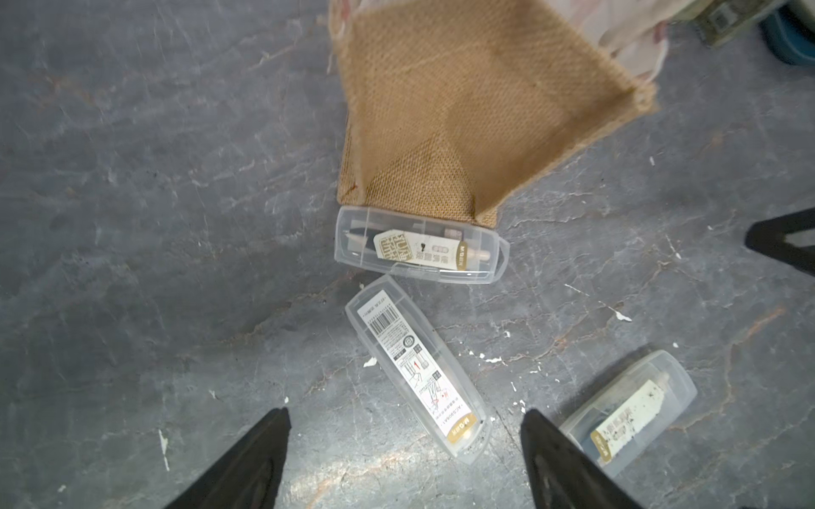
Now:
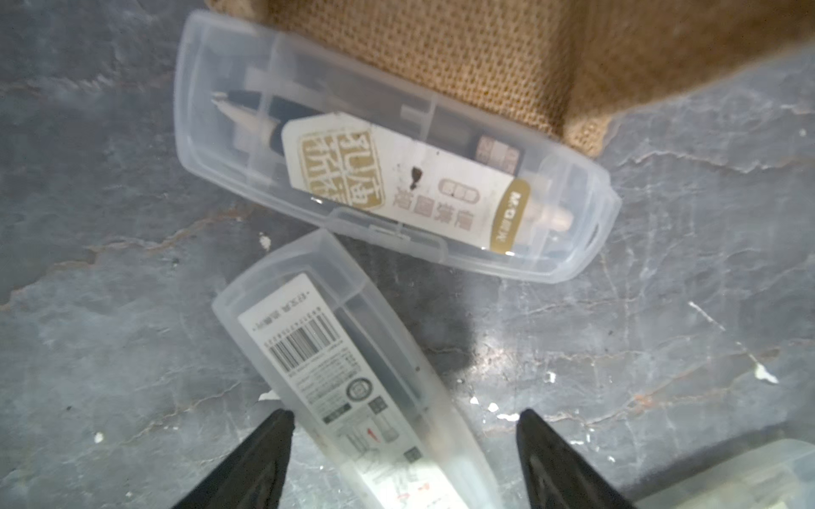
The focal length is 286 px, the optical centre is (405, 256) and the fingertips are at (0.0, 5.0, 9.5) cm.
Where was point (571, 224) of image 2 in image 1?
[489, 256]
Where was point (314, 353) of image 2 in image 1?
[388, 325]
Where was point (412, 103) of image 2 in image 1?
[416, 222]
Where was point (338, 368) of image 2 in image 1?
[398, 331]
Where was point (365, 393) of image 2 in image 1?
[411, 343]
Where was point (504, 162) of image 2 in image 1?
[456, 236]
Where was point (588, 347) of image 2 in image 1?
[521, 315]
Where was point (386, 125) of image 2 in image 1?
[409, 230]
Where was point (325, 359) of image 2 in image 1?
[393, 327]
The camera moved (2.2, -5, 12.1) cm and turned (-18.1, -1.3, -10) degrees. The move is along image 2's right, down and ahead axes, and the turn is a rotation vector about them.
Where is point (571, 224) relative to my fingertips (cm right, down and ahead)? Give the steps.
In image 1: (489, 256)
Lens distortion: small
Corrected for the turn = (489, 256) rotated by (18.1, 1.3, 10) degrees = (507, 179)
Shift in x = 507 - 571 = -64 px
Pixels from centre = 507 - 405 = 102 px
Depth = (focal length * move right - pixels from centre * move ahead) / shift = (286 * 2.2 - 102 * 12.1) / (-64) = (629.2 - 1234.2) / (-64) = -605 / (-64) = 9.5 cm
Right of the camera = (x - centre x) * depth / focal length = (571 - 405) * 9.5 / 286 = 5.5 cm
Down from the camera = (y - centre y) * depth / focal length = (224 - 256) * 9.5 / 286 = -1.1 cm
From the fingertips = (right, down, depth) - fingertips = (5.5, -1.1, 9.5) - (0.0, 5.0, 9.5) = (5.5, -6.1, 0.0) cm
Between the fingers? no
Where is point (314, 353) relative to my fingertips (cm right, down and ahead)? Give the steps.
In image 1: (388, 325)
Lens distortion: small
Corrected for the turn = (388, 325) rotated by (18.1, 1.3, 10) degrees = (391, 230)
Shift in y = 230 - 353 = -123 px
Pixels from centre = 230 - 256 = -26 px
Depth = (focal length * move down - pixels from centre * move ahead) / shift = (286 * (-5) - (-26) * 12.1) / (-123) = (-1430 - (-314.6)) / (-123) = -1115.4 / (-123) = 9.1 cm
Right of the camera: about -2.9 cm
Down from the camera: about 2.9 cm
From the fingertips = (right, down, depth) - fingertips = (-2.9, 2.9, 9.1) - (0.0, 5.0, 9.5) = (-2.9, -2.1, -0.4) cm
Between the fingers? no
